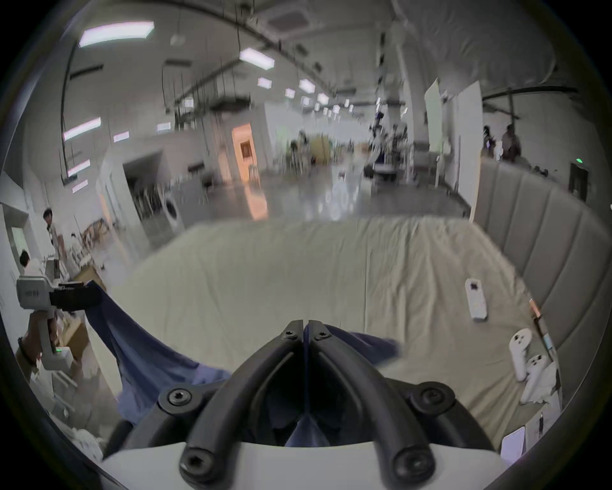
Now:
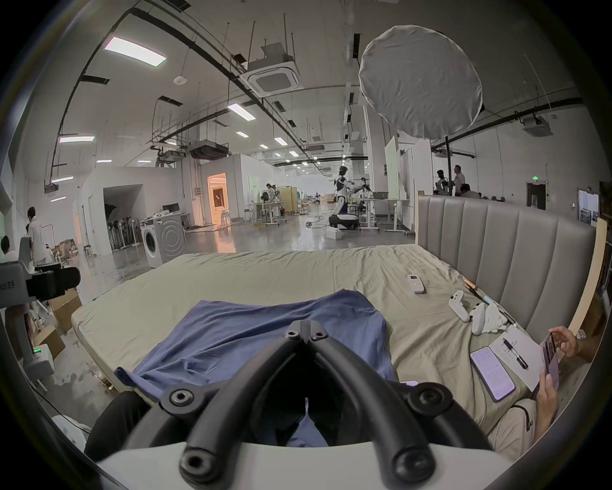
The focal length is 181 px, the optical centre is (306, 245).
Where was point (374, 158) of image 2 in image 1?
[413, 104]
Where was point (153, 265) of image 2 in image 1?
[176, 232]
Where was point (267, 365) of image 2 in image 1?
on the gripper
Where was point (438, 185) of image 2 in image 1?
[484, 142]
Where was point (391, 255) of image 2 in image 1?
[443, 236]
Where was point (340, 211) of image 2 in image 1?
[376, 161]
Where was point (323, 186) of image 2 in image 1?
[357, 132]
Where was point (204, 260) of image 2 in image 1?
[214, 233]
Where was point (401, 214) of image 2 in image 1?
[443, 169]
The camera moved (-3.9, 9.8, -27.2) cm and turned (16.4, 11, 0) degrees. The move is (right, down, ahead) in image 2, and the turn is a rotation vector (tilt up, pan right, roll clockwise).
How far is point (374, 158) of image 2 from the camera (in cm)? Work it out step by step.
Same point in image 1: (413, 104)
Lens distortion: too large to triangulate
Depth ≈ 525.0 cm
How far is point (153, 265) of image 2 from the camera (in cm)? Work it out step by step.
Same point in image 1: (176, 232)
Lens distortion: too large to triangulate
Depth ≈ 234.5 cm
